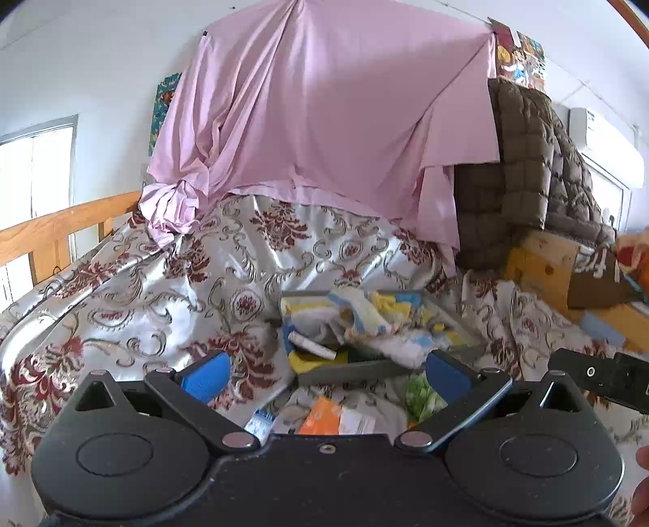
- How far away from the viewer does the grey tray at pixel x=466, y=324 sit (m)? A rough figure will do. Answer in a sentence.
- The grey tray at pixel x=466, y=324 sits 0.57 m from the camera.
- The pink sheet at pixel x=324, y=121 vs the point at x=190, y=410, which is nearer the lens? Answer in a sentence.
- Of the pink sheet at pixel x=324, y=121 and the point at x=190, y=410, nearest the camera position is the point at x=190, y=410.
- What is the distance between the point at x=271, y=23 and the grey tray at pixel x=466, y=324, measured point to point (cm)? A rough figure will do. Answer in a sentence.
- A straight line from the point at x=271, y=23 to the grey tray at pixel x=466, y=324 would be 129 cm long.
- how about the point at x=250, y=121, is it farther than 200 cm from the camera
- No
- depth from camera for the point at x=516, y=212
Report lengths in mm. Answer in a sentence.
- The z-distance from the camera to the point at x=516, y=212 is 677 mm.
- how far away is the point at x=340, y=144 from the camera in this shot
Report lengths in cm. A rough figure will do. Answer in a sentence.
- Measured from the camera, the point at x=340, y=144 is 103 cm away.
